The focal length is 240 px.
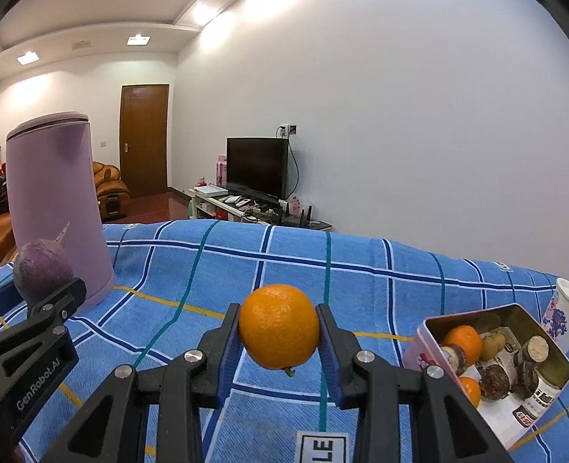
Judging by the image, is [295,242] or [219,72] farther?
[219,72]

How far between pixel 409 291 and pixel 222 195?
2.037 metres

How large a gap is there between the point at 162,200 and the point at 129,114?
5.632ft

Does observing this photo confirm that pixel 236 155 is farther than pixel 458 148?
Yes

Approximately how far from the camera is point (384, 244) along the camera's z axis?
11.56 inches

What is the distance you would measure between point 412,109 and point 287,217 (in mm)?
1016

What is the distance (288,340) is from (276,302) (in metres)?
0.017

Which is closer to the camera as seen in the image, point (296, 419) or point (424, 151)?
point (296, 419)

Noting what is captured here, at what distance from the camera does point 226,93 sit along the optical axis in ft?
7.465

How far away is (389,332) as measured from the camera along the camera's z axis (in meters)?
0.226

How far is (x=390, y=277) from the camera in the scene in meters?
0.266

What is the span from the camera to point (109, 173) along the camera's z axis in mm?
2766

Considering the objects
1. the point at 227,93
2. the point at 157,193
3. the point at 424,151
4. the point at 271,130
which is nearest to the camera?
the point at 424,151

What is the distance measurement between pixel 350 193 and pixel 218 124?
1826 millimetres

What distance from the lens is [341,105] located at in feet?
4.464

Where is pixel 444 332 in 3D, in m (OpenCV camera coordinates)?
(0.169, 0.100, 0.193)

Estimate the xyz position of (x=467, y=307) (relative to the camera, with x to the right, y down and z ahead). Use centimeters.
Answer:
(24.2, 9.3, 23.5)

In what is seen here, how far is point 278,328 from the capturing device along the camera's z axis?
3.59 inches

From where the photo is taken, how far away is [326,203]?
160.8 centimetres

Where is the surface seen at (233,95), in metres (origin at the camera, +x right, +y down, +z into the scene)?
(-0.520, -1.431, 2.181)

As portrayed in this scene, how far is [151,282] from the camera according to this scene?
268 millimetres

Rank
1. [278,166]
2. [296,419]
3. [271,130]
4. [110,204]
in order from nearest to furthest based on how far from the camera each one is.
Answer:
[296,419]
[278,166]
[271,130]
[110,204]

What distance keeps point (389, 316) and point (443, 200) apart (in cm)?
108.5
